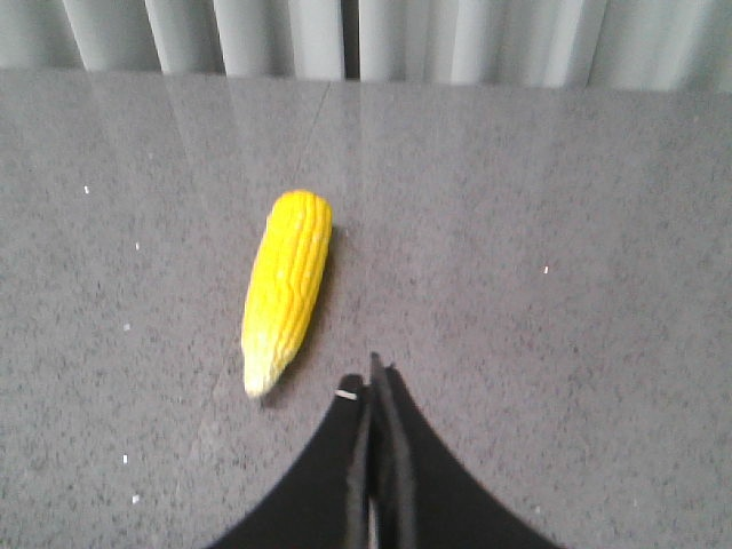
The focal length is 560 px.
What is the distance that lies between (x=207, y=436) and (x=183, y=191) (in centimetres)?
26.5

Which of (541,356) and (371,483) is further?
(541,356)

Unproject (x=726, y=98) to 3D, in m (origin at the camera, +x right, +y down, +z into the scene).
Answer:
(0.418, -0.186, 0.652)

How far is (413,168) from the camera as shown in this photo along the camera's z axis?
1.814 ft

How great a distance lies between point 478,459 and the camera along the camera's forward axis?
0.329 meters

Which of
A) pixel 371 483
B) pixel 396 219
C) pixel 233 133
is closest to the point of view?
pixel 371 483

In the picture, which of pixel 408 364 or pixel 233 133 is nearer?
pixel 408 364

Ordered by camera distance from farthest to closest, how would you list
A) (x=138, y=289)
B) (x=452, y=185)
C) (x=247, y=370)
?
(x=452, y=185) > (x=138, y=289) > (x=247, y=370)

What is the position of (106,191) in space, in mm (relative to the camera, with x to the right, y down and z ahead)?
(-239, -65, 530)

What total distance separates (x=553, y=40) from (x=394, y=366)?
0.472 metres

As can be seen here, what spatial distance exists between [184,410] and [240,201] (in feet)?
0.718

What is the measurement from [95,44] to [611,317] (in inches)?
26.74

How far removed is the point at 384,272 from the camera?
1.460 ft

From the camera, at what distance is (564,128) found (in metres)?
0.605

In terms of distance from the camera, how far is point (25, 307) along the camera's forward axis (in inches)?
16.52

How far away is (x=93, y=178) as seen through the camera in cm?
54.7

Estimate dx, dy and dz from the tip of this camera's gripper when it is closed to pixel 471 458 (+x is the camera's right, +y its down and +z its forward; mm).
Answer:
(61, 83, 213)

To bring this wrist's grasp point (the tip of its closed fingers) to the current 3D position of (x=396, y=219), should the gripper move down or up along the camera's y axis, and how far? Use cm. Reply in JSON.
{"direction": "up", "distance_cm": 6.9}

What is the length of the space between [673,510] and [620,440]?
0.044 metres

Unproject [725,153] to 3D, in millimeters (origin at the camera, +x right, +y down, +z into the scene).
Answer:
(361, -107, 564)

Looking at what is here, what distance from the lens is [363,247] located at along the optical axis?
467 millimetres

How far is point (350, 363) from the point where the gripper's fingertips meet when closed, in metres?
0.266

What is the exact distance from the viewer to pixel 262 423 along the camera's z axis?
13.69 inches

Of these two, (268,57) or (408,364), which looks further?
(268,57)

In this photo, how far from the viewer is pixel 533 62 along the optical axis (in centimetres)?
67.7

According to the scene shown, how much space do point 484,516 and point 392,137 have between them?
1.825 ft

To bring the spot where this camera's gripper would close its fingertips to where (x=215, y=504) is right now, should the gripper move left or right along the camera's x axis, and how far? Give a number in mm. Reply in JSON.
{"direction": "left", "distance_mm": 83}
